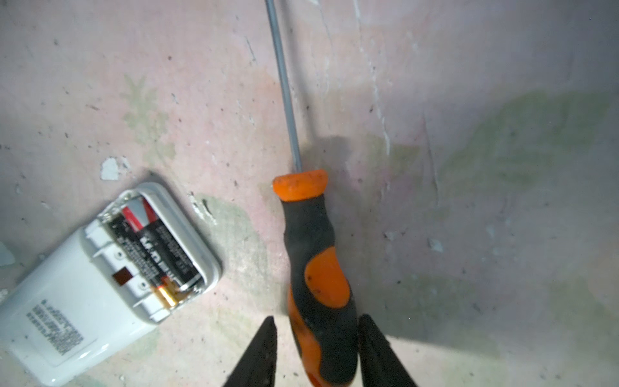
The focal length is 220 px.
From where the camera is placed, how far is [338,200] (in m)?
0.088

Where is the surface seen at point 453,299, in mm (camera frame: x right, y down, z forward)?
(58, 37, 91)

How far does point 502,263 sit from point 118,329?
0.167 m

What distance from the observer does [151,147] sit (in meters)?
0.095

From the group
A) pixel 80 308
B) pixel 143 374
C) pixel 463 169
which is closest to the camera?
pixel 463 169

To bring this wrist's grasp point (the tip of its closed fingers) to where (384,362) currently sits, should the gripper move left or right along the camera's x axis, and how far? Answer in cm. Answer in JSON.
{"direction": "right", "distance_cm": 2.2}

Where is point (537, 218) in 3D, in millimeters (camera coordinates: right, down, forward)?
(80, 5, 79)

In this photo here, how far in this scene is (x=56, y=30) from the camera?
0.294ft

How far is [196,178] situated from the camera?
0.313 ft

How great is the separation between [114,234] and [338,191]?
0.317 feet

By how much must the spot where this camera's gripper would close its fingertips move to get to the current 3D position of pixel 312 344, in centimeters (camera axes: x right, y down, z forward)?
(0.0, -0.8, -2.4)

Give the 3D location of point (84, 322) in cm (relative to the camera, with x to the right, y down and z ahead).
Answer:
(-10.9, 5.3, 10.2)

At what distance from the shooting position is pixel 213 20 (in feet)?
0.262

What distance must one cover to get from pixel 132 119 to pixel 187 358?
0.389ft

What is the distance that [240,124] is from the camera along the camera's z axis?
8.7 centimetres

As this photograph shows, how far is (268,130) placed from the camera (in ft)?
0.282

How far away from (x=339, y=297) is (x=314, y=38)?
84mm

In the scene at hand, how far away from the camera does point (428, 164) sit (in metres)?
0.080

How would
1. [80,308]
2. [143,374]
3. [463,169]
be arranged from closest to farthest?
[463,169]
[80,308]
[143,374]

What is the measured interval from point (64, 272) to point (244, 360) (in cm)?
9.4

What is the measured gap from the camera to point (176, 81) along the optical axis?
0.285ft

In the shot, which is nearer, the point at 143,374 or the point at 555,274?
the point at 555,274

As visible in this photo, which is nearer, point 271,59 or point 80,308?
point 271,59

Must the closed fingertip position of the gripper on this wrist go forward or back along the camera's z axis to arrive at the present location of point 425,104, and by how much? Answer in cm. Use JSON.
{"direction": "back", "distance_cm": 1.9}

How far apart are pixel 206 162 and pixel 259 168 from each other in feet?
0.078

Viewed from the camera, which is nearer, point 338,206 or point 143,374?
point 338,206

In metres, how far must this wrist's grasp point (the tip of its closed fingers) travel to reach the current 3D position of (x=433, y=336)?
0.053
